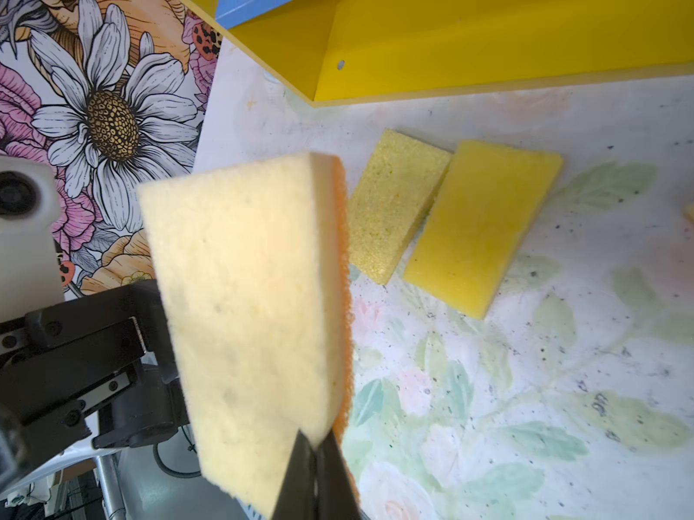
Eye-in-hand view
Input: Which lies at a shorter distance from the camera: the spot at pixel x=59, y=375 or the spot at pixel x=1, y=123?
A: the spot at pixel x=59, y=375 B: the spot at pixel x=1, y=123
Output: A
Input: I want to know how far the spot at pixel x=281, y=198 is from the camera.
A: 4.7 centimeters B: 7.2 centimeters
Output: B
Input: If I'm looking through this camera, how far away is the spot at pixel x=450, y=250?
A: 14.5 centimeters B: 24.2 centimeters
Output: B
